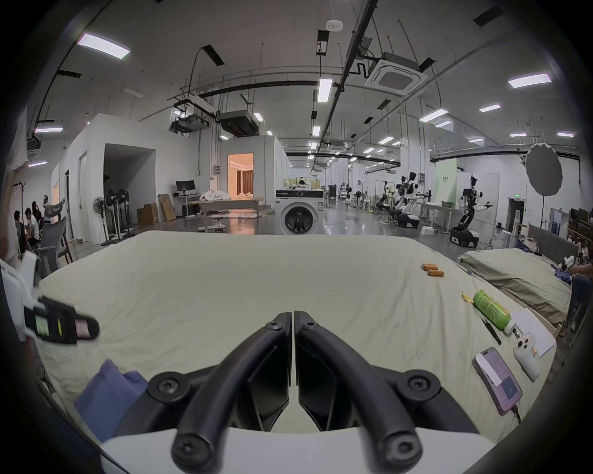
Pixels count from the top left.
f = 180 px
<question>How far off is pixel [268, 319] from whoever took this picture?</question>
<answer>36.6 cm</answer>
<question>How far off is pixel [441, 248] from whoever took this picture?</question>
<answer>258.5 cm</answer>
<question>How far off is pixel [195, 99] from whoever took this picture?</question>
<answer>312.4 cm</answer>
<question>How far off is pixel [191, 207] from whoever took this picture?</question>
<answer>547.2 cm</answer>
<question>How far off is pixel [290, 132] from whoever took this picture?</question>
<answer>816.4 cm</answer>
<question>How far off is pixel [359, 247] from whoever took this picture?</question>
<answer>86.5 cm</answer>
